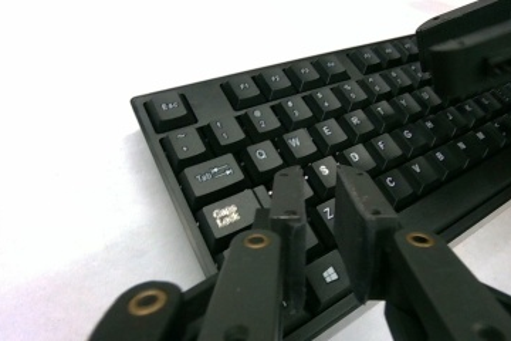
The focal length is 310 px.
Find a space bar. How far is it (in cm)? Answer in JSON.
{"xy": [449, 202], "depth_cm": 15.2}
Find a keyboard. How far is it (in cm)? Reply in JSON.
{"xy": [345, 107], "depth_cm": 17.1}
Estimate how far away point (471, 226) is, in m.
0.153
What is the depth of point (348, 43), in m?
0.236
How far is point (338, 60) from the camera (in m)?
0.191
